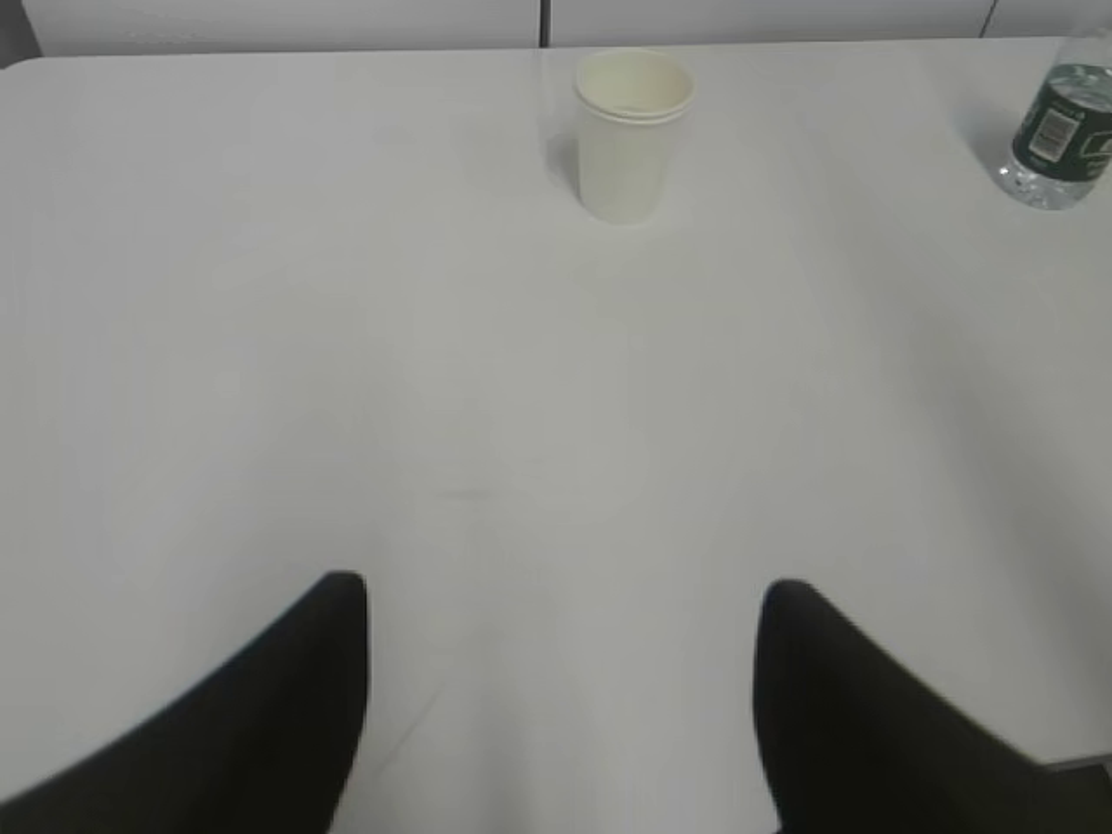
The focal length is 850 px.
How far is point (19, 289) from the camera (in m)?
0.482
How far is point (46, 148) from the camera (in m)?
0.571
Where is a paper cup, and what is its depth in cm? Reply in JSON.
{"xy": [635, 91], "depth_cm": 53.6}
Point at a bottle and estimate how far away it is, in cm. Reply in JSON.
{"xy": [1055, 164], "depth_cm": 54.6}
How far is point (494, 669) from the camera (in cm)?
34.9
